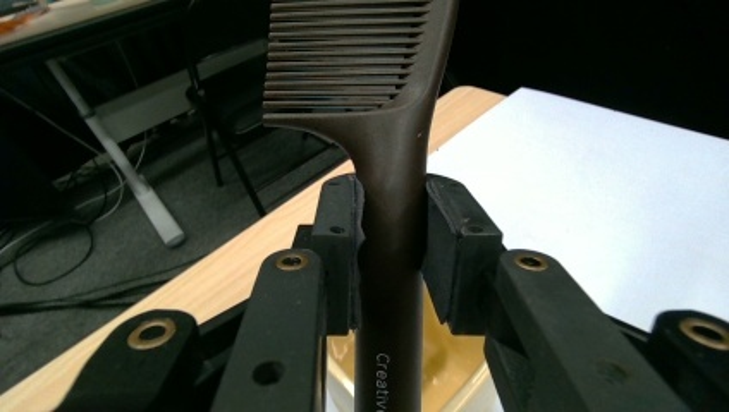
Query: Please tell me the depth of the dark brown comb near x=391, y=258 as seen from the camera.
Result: 9.9 centimeters from the camera.
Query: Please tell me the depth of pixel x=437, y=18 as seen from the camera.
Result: 9.5 centimeters from the camera.
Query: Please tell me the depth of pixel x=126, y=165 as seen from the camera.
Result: 139.7 centimeters from the camera.
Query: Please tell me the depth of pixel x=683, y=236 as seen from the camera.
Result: 32.2 centimeters from the camera.
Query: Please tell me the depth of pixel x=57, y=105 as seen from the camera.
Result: 131.2 centimeters from the camera.
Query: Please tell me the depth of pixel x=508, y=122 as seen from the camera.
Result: 47.5 centimeters from the camera.
